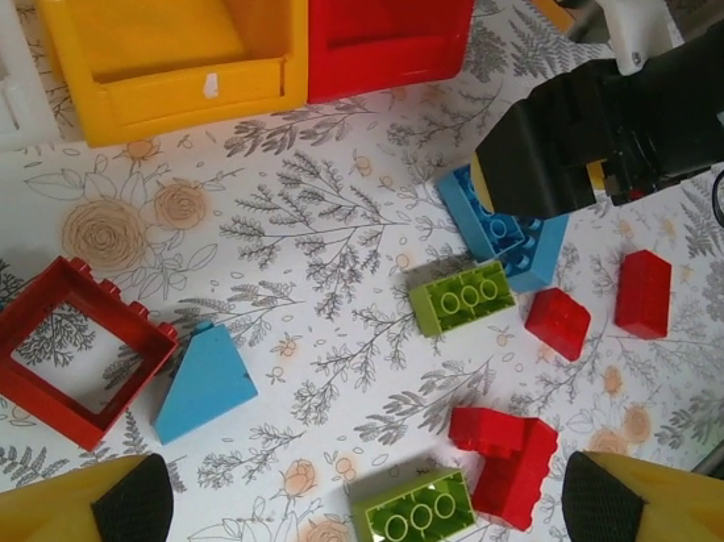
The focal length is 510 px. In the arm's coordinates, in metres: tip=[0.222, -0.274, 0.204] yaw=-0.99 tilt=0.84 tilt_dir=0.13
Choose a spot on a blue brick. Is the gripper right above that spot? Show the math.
Blue brick: pixel (213, 382)
Spot straight below the gripper: (203, 455)
Offset right in the picture ≈ -0.002 m
Offset up in the picture ≈ 0.034 m
Picture right, in the arm's axes = (cos(yaw), sin(yaw)) = (cos(-0.99), sin(-0.99)) = (0.549, -0.836)
Picture up, in the arm's axes = (-sin(yaw), cos(yaw)) = (0.836, 0.549)
Move = offset right · picture right + offset up · picture up = -0.002 · (0.549, -0.836) + 0.034 · (0.836, 0.549) = (0.027, 0.020) m
Goal = tip + move = (0.222, -0.274) + (0.027, 0.020) = (0.249, -0.254) m
Length of the move = √(0.027² + 0.020²) = 0.034 m
Lined up (within 0.02 m)? 0.034 ≥ 0.02, so no
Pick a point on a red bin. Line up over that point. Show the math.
Red bin: pixel (357, 29)
Spot straight below the gripper: (203, 455)
Offset right in the picture ≈ 0.083 m
Offset up in the picture ≈ 0.282 m
Picture right, in the arm's axes = (cos(yaw), sin(yaw)) = (cos(-0.99), sin(-0.99)) = (0.549, -0.836)
Picture up, in the arm's axes = (-sin(yaw), cos(yaw)) = (0.836, 0.549)
Move = offset right · picture right + offset up · picture up = 0.083 · (0.549, -0.836) + 0.282 · (0.836, 0.549) = (0.281, 0.085) m
Goal = tip + move = (0.222, -0.274) + (0.281, 0.085) = (0.503, -0.189) m
Length of the move = √(0.281² + 0.085²) = 0.294 m
Lined up before the move (within 0.02 m)? 0.294 ≥ 0.02, so no
